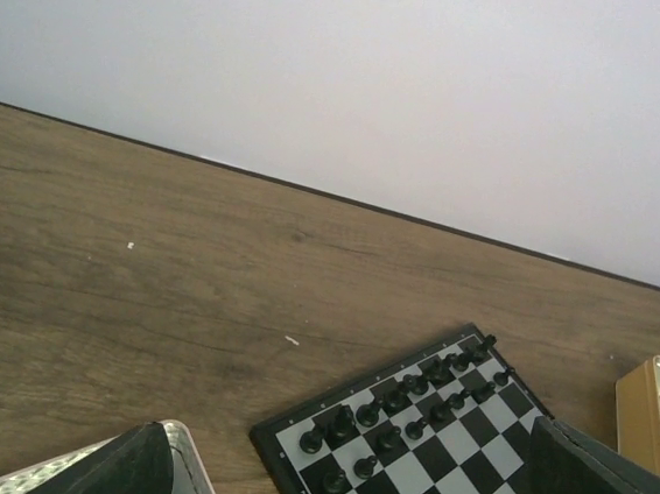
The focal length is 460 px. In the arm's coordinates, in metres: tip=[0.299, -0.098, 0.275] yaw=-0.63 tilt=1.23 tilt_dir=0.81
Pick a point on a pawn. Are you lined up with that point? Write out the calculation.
Pawn: pixel (364, 465)
Where the gripper would land if lowered vertically: below the picture
Error right in the picture ≈ -0.005 m
Error up in the picture ≈ -0.012 m (measured parallel to the ground, though from here the point appears above the landing spot)
Picture right, in the arm's axes = (cos(yaw), sin(yaw)) = (cos(-0.63), sin(-0.63)) = (0.808, -0.589)
Picture up, in the arm's axes = (-sin(yaw), cos(yaw)) = (0.589, 0.808)
Move = error right · picture right + error up · picture up = -0.005 · (0.808, -0.589) + (-0.012) · (0.589, 0.808) = (-0.011, -0.007) m
New position = tip + move = (0.299, -0.098) + (-0.011, -0.007) = (0.288, -0.105) m
Distance to move = √((-0.011)² + (-0.007)²) = 0.013 m
Lined up (within 0.02 m)? 0.013 < 0.02, so yes
